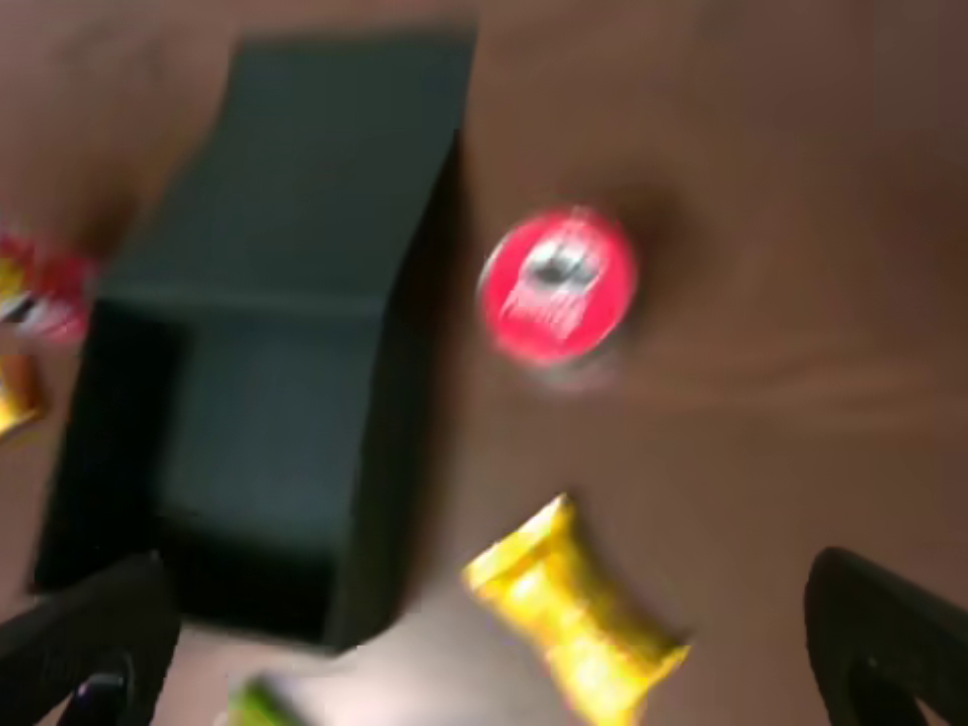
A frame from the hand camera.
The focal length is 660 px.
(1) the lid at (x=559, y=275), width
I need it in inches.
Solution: 3.0
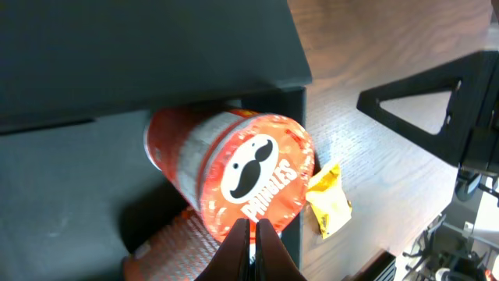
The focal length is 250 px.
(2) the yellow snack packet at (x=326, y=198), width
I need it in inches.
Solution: 1.8
